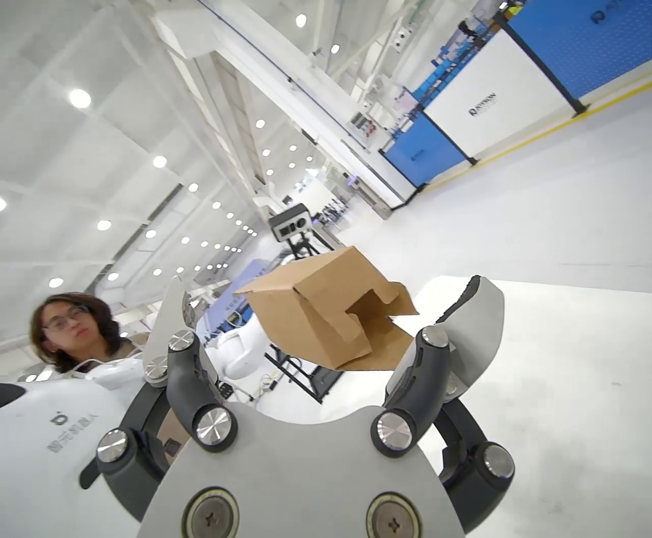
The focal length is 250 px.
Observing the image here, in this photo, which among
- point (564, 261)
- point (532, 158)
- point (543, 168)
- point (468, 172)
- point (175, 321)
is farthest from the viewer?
point (468, 172)

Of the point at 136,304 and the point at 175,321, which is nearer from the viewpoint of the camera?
the point at 175,321

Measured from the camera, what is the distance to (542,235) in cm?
140.9

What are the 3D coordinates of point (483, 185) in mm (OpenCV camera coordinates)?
(1781, -813, 2525)

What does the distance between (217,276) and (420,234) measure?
4467 mm

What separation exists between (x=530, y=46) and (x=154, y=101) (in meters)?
3.887

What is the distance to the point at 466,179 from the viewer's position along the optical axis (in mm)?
3032

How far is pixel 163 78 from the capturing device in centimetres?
286.3

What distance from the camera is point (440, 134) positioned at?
2888 mm

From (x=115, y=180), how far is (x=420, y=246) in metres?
3.917

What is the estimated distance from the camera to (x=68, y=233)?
3.108 m

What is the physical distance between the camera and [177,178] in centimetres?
407.9

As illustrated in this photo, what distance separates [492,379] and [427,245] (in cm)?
240.7

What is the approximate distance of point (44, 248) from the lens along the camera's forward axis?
2936 mm

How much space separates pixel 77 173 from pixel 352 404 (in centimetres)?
373.4

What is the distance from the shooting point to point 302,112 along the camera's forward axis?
3273 mm

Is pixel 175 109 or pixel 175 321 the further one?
pixel 175 109

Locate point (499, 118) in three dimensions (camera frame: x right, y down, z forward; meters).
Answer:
(1.857, -1.444, 2.337)

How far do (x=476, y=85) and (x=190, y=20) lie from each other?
2857mm

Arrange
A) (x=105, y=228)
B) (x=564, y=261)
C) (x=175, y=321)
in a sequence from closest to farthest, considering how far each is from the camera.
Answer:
(x=175, y=321)
(x=564, y=261)
(x=105, y=228)

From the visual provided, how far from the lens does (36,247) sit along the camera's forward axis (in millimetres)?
2849

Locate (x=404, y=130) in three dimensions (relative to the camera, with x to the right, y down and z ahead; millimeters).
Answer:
(1193, -1740, 3195)

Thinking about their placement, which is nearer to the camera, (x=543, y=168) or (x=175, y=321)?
(x=175, y=321)
